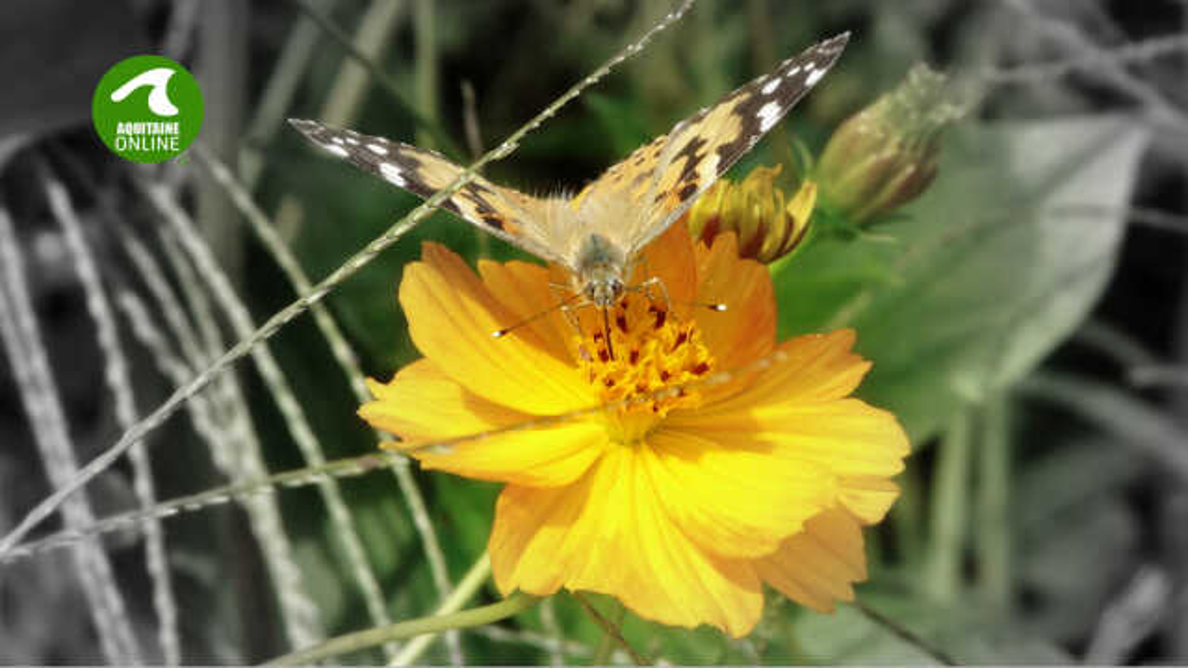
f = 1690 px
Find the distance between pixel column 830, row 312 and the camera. 222 millimetres
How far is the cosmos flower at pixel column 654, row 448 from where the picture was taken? 165 millimetres
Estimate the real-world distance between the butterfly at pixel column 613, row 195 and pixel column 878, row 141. 29 millimetres
